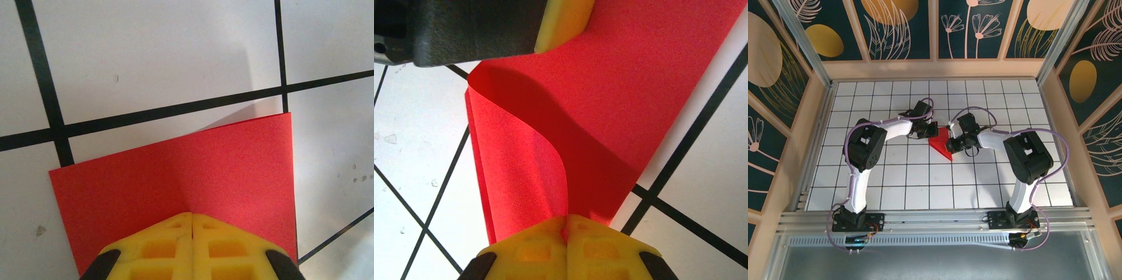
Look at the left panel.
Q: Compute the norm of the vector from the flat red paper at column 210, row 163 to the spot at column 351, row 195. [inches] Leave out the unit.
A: 4.8
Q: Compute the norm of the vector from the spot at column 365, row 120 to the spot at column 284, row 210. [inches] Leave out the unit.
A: 3.6
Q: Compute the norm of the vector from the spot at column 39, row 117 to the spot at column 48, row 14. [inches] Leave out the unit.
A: 1.2
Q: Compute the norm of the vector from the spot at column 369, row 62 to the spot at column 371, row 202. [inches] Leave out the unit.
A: 3.9
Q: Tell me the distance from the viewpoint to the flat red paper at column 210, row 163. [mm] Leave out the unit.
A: 94
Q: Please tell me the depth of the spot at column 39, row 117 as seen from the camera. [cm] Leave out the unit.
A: 6.7
